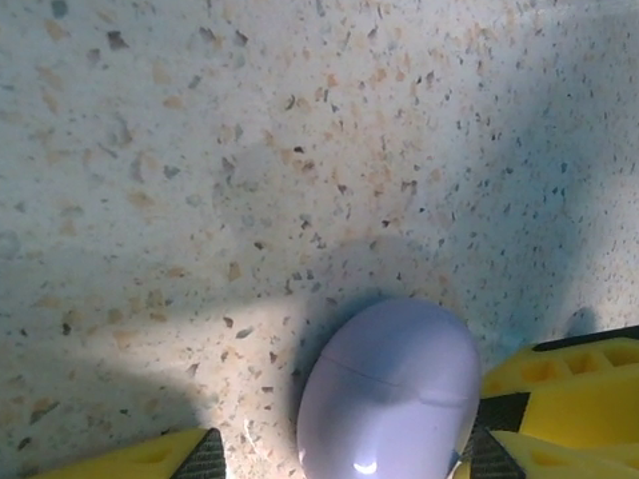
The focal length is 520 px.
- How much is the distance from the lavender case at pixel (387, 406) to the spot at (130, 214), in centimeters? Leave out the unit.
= 5.9
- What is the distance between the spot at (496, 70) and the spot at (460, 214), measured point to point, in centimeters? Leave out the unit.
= 3.9
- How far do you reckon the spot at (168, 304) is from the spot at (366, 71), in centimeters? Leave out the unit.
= 6.0
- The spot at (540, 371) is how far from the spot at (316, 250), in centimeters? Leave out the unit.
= 8.4
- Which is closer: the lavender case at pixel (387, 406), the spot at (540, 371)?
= lavender case at pixel (387, 406)
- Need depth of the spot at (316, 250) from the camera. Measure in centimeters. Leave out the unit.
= 10.5
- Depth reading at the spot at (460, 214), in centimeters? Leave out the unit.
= 13.8
